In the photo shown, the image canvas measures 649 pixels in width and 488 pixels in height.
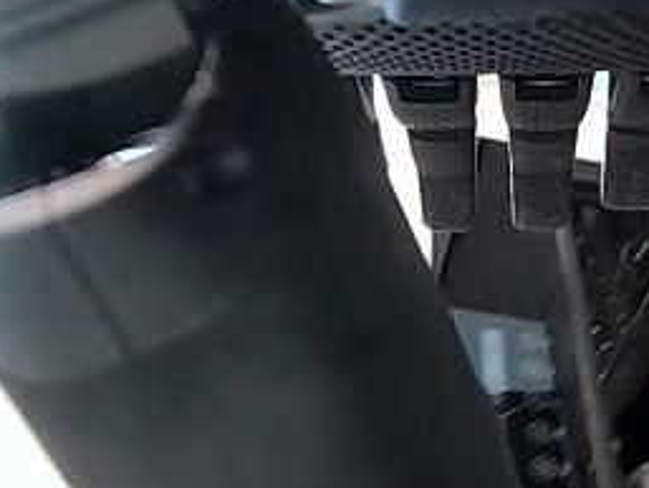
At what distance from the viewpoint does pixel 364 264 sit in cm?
5.3

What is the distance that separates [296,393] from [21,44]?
0.094 ft

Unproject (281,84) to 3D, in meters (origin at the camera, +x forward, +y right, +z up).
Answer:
(0.052, -0.003, 0.010)

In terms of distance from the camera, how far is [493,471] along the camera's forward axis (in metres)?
0.063

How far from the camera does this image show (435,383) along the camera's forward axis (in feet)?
0.190

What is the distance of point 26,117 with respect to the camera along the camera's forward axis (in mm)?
58

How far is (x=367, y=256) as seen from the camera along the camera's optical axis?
0.053m

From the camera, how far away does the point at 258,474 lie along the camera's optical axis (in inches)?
2.05

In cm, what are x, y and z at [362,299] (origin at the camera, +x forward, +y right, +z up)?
(5.2, 0.3, -0.4)

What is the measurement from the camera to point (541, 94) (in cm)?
15.2

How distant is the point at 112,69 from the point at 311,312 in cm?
2.1

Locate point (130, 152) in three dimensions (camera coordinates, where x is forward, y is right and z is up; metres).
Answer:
(0.054, -0.012, 0.006)

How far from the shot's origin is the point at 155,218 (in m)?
0.047

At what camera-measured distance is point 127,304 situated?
0.048m

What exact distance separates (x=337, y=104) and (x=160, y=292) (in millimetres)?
18
